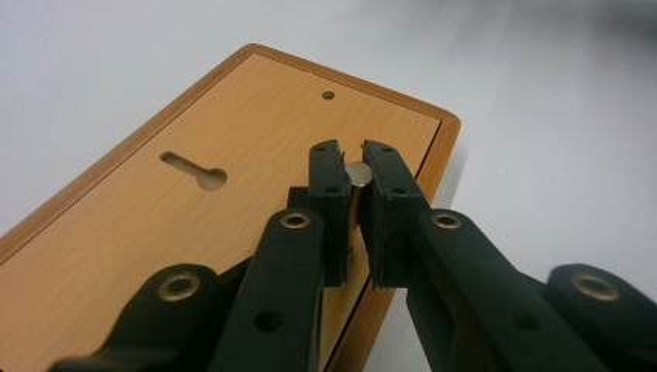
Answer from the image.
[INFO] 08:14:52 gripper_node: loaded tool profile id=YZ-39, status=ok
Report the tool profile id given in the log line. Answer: YZ-39
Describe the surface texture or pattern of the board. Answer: The board has a light brown wood-grain finish with a darker brown border.
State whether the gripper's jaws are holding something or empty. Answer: Holding something
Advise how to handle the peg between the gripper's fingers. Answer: Grip it firmly and keep it upright
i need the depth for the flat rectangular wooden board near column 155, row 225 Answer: 115 mm
